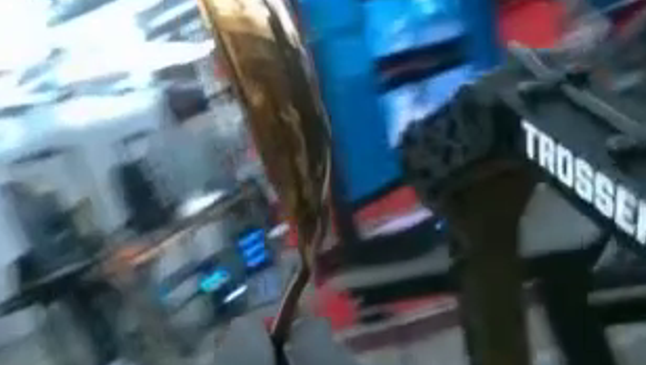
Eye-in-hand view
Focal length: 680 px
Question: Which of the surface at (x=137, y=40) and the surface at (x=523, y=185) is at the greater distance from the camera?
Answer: The surface at (x=137, y=40)

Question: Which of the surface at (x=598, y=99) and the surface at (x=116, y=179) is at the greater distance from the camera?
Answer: The surface at (x=116, y=179)

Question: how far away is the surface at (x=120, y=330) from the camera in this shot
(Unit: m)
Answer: 4.19 meters

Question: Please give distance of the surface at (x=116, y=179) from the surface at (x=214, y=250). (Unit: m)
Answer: 0.86 meters

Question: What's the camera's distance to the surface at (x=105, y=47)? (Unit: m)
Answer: 4.73 meters

